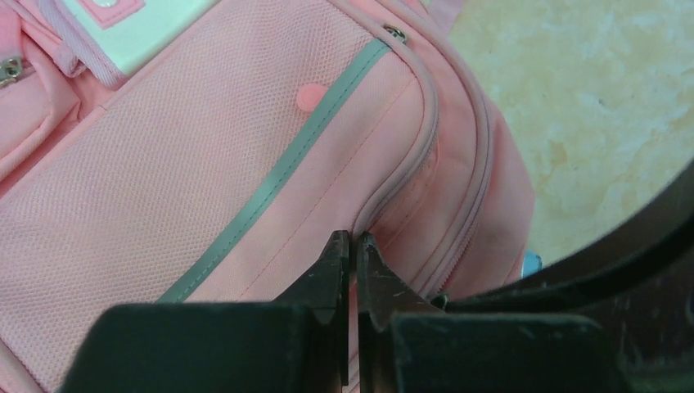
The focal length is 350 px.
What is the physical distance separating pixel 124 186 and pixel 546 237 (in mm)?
262

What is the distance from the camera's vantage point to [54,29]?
19.5 centimetres

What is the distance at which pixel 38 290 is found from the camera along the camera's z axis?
157mm

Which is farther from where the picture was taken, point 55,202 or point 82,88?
point 82,88

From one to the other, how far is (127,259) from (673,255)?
0.192 m

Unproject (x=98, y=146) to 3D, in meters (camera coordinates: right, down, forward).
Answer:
(-0.125, -0.024, 0.172)

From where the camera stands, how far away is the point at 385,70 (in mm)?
159

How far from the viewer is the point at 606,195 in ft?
0.841

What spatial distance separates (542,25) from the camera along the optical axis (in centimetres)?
28.4

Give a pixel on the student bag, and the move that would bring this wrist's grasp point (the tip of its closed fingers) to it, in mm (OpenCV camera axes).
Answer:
(205, 181), offset (-71, -27, 20)

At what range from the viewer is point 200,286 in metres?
0.160

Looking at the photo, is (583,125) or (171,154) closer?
(171,154)

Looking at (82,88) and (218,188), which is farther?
(82,88)

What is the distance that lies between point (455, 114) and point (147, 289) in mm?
162

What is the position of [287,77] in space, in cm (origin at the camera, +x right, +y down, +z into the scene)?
(-3.1, -5.7, 16.9)

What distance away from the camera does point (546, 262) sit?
0.246 meters

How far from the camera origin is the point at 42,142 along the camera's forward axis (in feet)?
0.620
